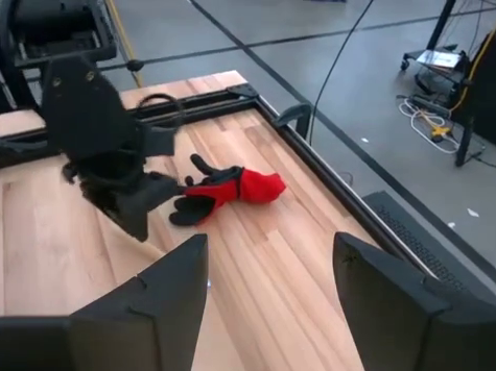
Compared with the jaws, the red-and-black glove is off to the left.
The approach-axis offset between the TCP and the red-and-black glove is 42.0 cm.
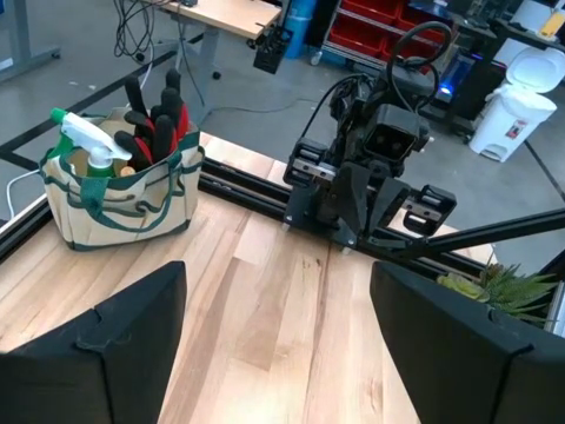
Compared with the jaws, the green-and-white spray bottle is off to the left.
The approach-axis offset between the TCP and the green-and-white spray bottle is 32.9 cm.
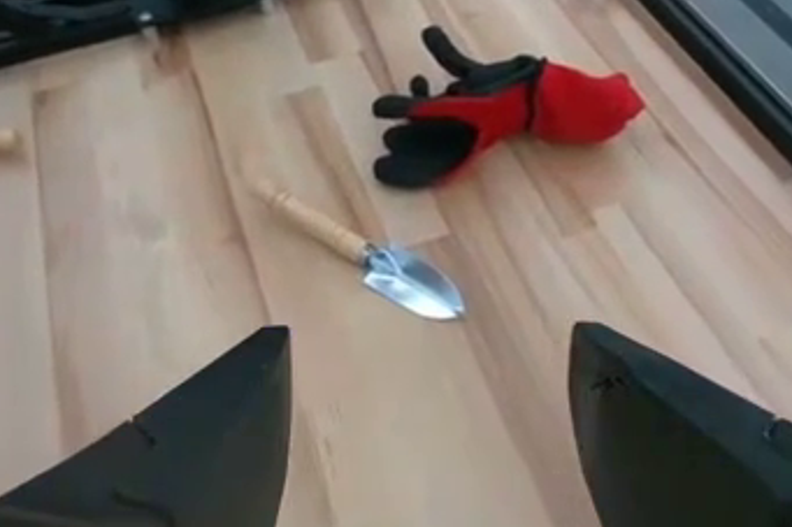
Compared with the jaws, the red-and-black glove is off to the right.
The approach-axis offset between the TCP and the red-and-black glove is 43.2 cm.
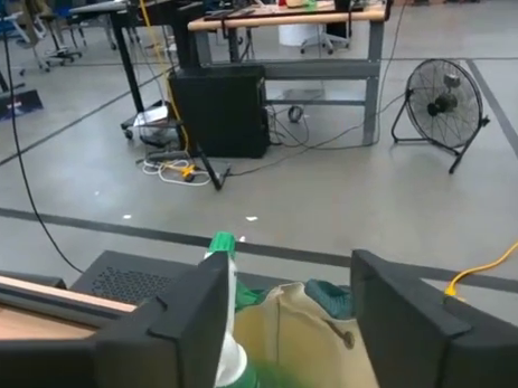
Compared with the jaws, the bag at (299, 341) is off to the right.
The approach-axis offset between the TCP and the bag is 5.7 cm.
